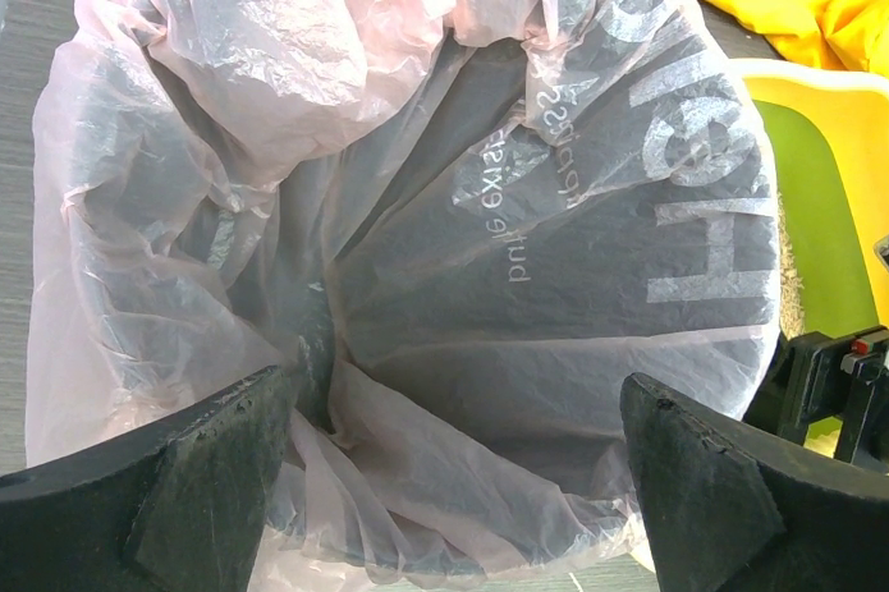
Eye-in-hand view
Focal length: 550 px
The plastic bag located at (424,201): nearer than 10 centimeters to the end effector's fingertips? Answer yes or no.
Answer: No.
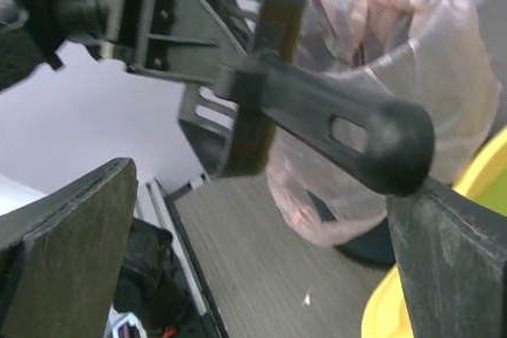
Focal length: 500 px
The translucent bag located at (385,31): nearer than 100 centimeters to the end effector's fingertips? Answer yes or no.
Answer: Yes.
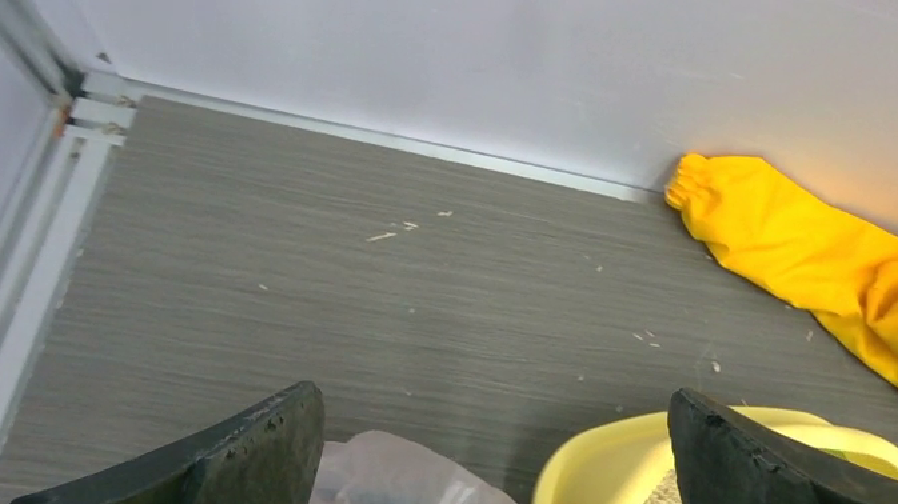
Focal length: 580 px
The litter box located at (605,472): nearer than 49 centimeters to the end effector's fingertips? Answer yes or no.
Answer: Yes.
